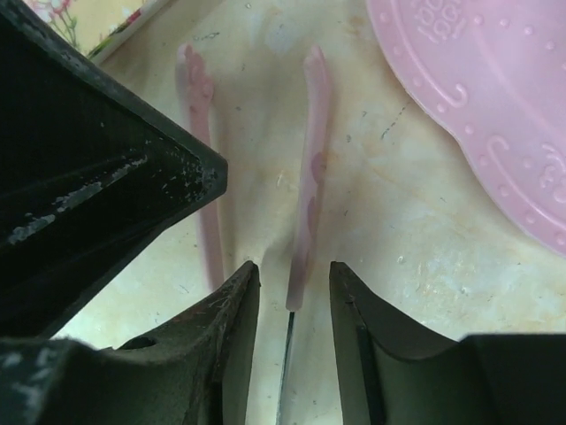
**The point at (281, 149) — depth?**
I'd say 16.0 cm.

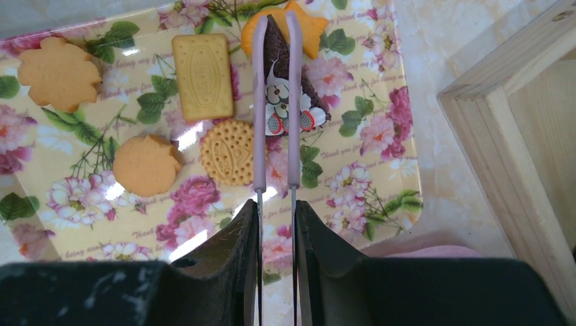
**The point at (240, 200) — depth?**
I'd say 23.0 cm.

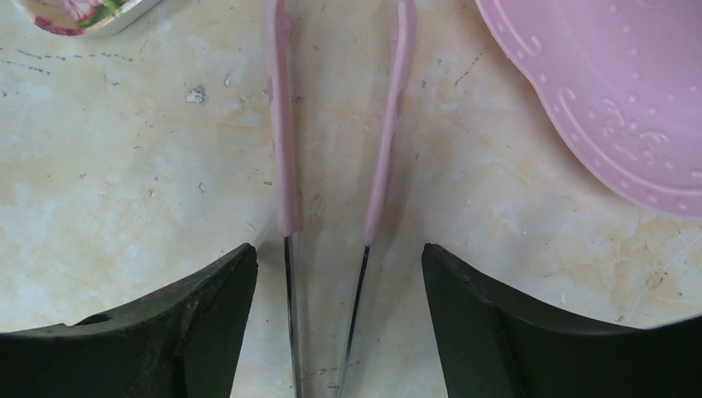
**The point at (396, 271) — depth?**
I'd say 15.3 cm.

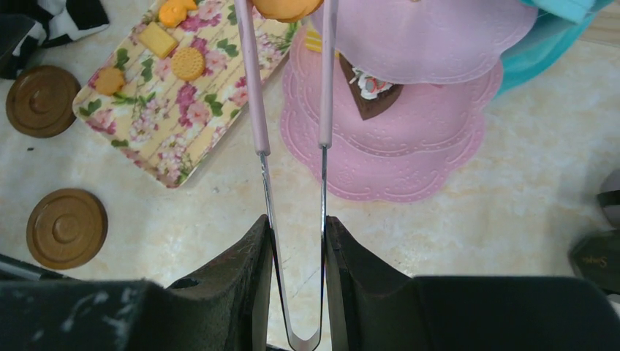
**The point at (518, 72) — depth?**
I'd say 39.3 cm.

